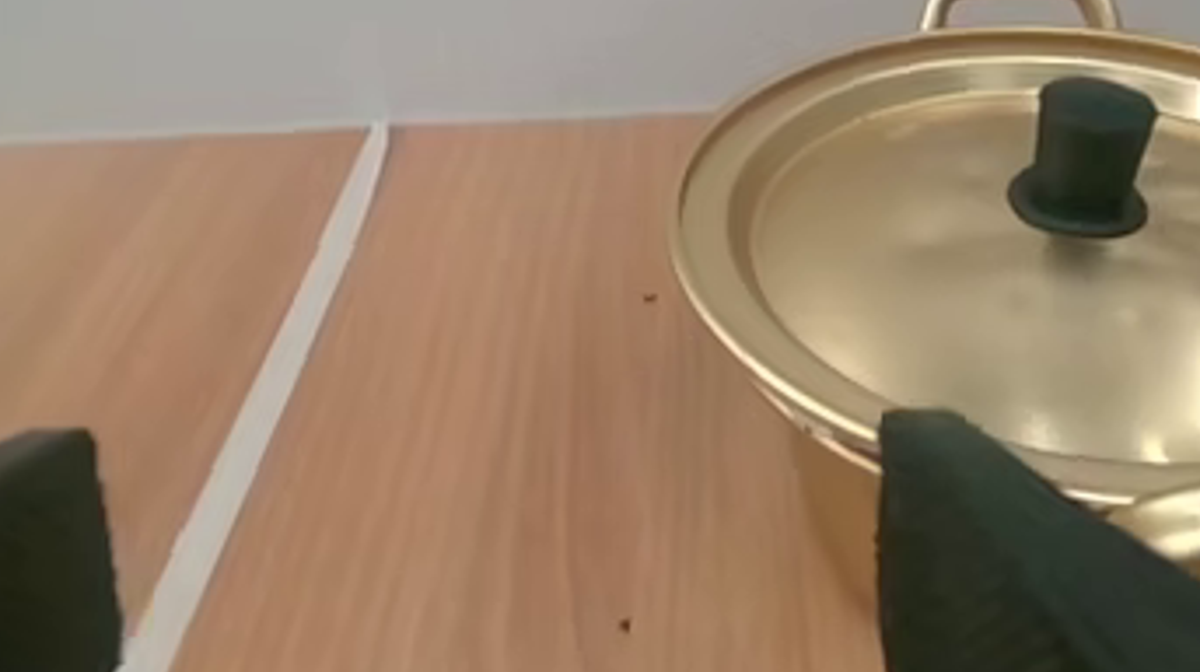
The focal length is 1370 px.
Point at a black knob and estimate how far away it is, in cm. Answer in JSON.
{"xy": [1075, 190], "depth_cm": 27.2}
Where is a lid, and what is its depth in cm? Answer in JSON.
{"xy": [1177, 267], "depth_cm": 26.2}
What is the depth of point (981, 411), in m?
0.237
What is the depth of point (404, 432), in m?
0.357
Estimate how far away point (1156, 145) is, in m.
0.308
